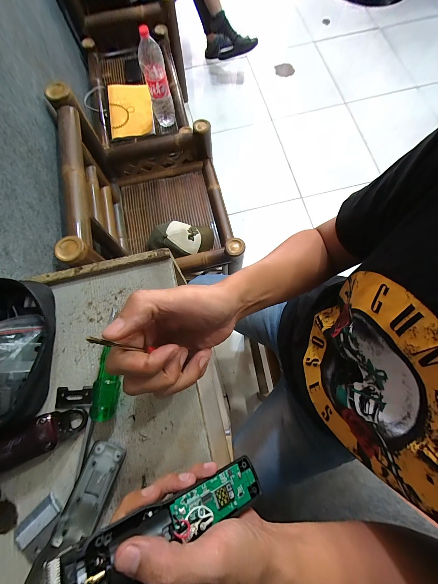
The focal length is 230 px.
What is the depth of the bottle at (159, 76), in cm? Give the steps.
Edge pixels: (142, 24), (168, 128)
Real size ≈ 36.9 cm
Size in pixels = sqrt((168 - 142)^2 + (128 - 24)^2) = 107 px
Distance = focal length * real size / size in pixels = 230 * 36.9 / 107 = 79.3 cm
